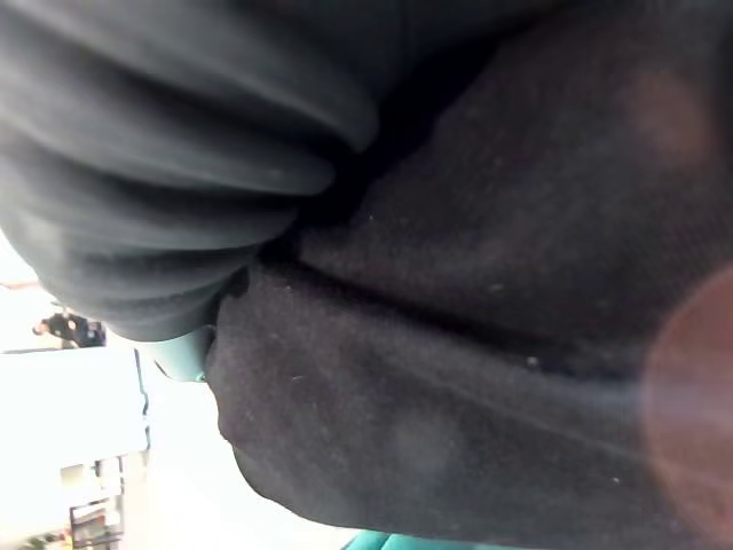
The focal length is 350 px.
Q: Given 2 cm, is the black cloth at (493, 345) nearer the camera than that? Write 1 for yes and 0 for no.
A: 0
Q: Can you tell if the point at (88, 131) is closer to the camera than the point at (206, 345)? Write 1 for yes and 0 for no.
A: 1
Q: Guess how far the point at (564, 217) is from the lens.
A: around 4.6 cm
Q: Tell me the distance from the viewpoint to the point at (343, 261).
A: around 6.4 cm
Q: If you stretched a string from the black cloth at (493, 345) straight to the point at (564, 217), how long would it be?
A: around 2.0 cm
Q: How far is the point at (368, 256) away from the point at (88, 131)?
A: around 4.1 cm
